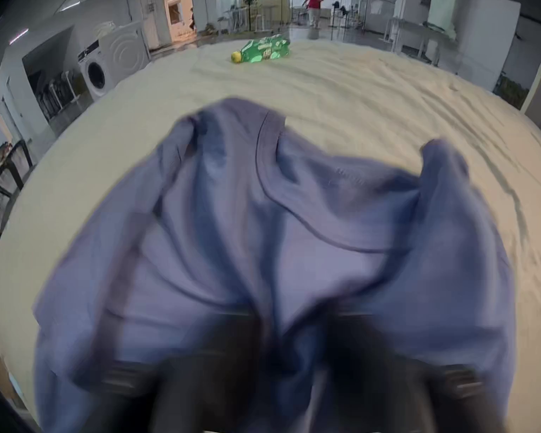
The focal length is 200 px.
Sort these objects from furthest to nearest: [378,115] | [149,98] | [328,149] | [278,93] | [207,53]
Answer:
1. [207,53]
2. [149,98]
3. [278,93]
4. [378,115]
5. [328,149]

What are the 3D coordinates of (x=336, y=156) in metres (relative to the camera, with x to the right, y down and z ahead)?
(0.068, -0.063, 0.198)

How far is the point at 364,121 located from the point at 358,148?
7.2cm

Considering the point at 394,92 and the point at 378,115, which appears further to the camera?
the point at 394,92

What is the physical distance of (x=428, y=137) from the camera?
22.2cm

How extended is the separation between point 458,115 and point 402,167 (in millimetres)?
351

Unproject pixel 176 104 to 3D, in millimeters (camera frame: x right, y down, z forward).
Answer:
(-178, -203, 311)

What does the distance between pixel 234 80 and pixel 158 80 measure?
0.306 meters

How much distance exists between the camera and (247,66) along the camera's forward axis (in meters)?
0.414

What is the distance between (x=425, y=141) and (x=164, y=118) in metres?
0.409

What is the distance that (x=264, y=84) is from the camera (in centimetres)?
32.7

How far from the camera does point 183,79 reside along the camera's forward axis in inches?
16.24

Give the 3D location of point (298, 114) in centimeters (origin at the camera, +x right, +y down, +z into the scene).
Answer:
(3.6, -14.1, 25.3)

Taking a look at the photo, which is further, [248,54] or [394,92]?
[248,54]

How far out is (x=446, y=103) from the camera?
1.036 ft

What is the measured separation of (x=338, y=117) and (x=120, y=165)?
31.1 centimetres

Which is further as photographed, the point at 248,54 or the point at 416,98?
the point at 248,54

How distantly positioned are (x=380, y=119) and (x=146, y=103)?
1.520ft

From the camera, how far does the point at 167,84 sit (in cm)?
40.7

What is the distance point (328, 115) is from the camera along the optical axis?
25.0 cm

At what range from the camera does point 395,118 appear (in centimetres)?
24.9

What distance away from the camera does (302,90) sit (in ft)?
0.993

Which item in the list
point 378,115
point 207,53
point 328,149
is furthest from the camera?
point 207,53
